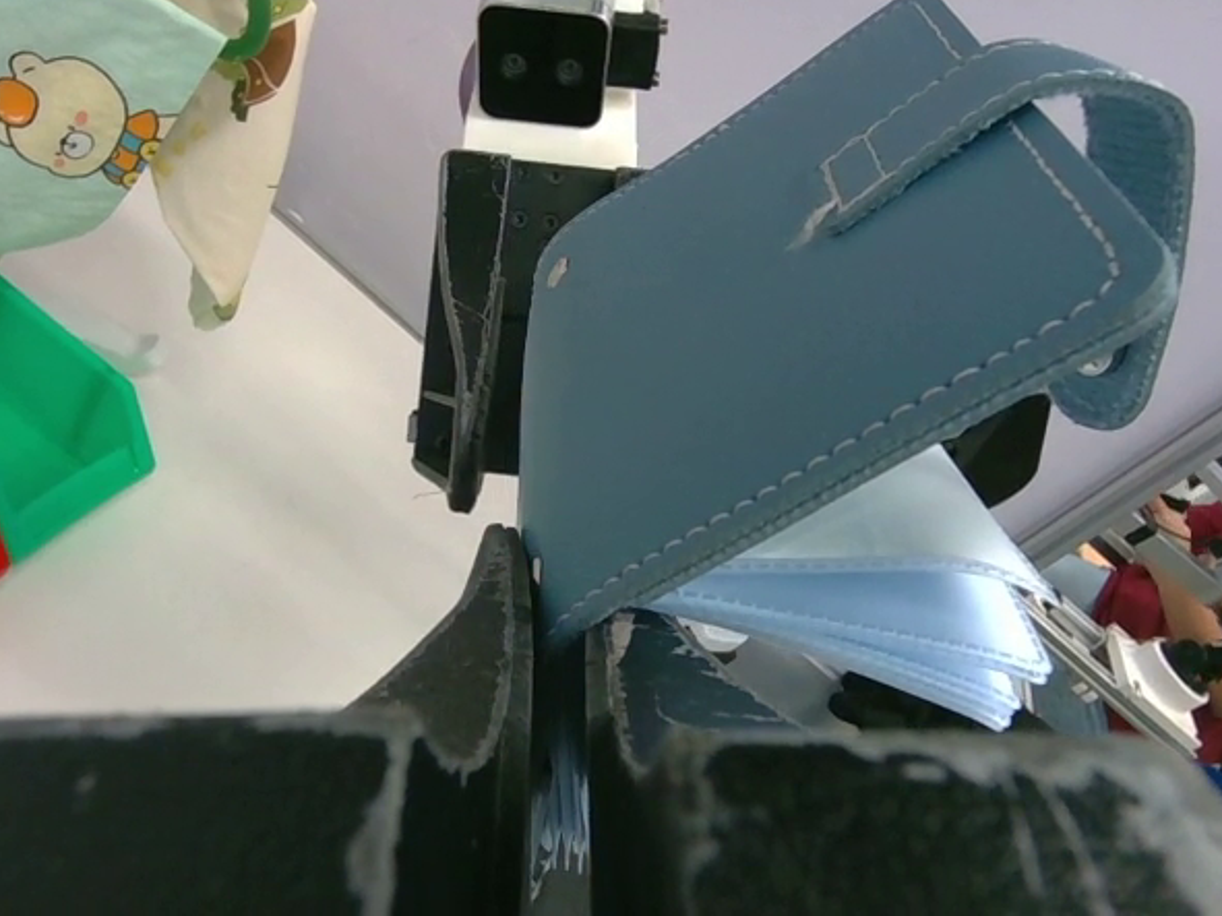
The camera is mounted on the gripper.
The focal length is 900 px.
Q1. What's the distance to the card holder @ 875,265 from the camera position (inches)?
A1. 4.1 inches

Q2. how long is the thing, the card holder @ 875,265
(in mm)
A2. 93 millimetres

